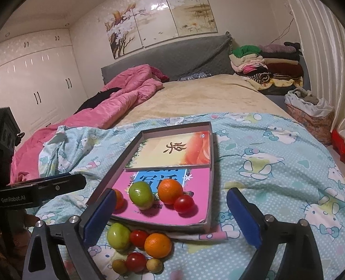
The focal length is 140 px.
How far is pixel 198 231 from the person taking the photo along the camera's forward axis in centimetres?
14.7

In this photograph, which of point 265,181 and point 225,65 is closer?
point 265,181

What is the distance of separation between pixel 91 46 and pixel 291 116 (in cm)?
329.7

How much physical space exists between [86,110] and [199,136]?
4.255 feet

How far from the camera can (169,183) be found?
0.686 ft

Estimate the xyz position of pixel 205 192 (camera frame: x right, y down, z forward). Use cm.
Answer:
(5.5, 8.7, 21.8)

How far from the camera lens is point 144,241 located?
0.515 ft

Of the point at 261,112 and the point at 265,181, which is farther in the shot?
the point at 261,112

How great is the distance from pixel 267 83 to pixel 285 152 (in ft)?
4.33

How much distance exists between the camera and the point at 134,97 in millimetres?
984

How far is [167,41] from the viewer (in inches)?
71.38

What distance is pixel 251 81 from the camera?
1.21 meters

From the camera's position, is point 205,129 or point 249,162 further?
point 205,129

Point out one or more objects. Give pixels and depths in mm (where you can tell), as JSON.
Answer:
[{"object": "cherry tomato", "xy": [184, 203], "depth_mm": 182}, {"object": "shallow grey box", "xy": [212, 195]}, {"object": "green fruit", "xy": [141, 194], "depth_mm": 202}, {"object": "pink duvet", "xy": [119, 97], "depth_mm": 901}]

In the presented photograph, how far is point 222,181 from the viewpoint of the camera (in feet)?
0.74

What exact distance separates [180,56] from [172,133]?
1797 mm

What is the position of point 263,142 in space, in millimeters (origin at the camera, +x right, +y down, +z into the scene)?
(221, 3, 291)

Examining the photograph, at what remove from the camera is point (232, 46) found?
152.0 centimetres
